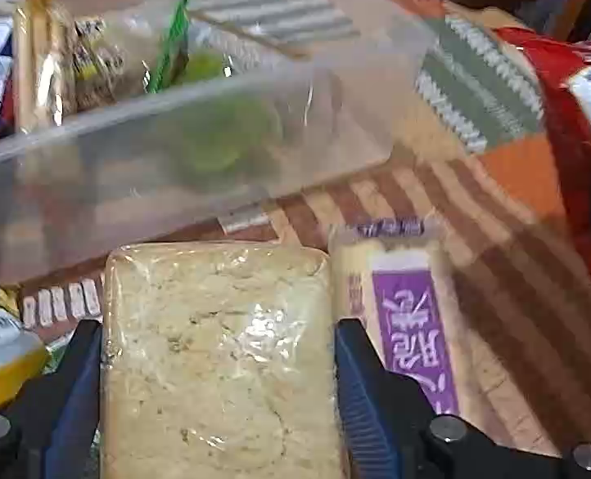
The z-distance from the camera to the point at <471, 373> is 15.6 centimetres.
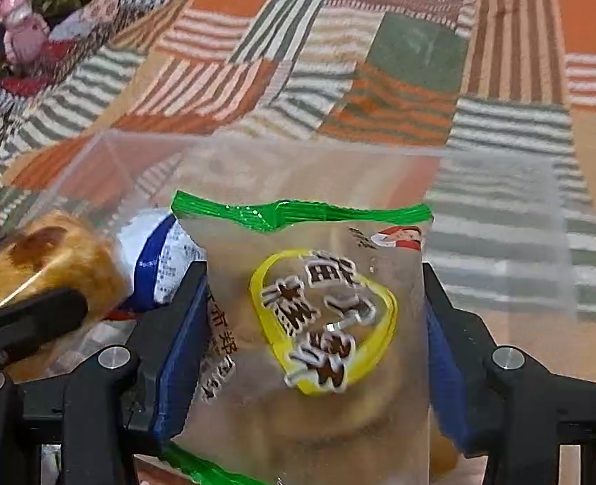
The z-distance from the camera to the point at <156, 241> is 20.0 centimetres.
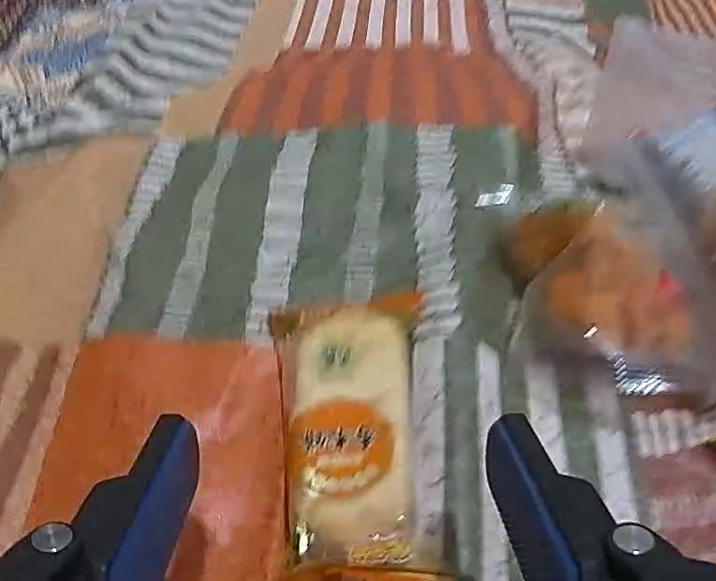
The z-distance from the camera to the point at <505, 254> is 21.8 centimetres.
